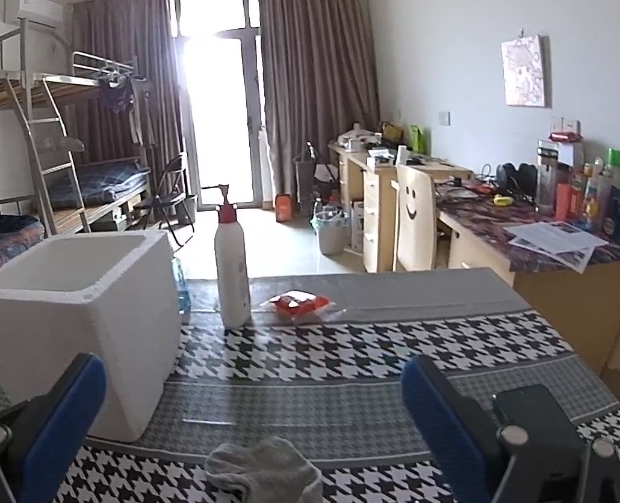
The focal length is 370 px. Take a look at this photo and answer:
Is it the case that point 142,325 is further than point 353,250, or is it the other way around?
point 353,250

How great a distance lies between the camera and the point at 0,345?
246 mm

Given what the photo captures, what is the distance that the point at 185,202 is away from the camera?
3.35 metres

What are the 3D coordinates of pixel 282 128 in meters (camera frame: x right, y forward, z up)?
(-0.262, 3.623, 1.252)

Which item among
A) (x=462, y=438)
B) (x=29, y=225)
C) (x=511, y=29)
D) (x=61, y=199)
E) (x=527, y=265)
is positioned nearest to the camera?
(x=462, y=438)

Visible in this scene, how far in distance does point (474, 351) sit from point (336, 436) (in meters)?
0.22

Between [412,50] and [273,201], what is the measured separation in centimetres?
213.1

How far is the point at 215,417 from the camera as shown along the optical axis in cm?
33.2

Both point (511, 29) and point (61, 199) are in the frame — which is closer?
point (511, 29)

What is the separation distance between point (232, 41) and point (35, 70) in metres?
2.10

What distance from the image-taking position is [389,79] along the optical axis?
123.49 inches

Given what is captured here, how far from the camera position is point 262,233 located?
10.648 ft

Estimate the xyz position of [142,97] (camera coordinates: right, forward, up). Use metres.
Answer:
(-1.649, 3.228, 1.590)

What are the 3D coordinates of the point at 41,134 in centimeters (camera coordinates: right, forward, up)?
(-156.0, 167.7, 71.4)

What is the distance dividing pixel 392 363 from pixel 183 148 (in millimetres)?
3683

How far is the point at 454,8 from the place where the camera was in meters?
1.66

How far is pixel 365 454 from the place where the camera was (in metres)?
0.29

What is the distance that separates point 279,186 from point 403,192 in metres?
2.52

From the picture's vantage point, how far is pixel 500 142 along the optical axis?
5.072ft

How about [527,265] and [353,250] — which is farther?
[353,250]

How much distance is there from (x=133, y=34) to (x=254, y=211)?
2.40m

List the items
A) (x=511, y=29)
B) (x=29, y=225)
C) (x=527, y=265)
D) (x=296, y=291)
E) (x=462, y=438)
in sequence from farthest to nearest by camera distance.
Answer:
(x=29, y=225) → (x=511, y=29) → (x=527, y=265) → (x=296, y=291) → (x=462, y=438)

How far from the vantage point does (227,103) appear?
364.0cm
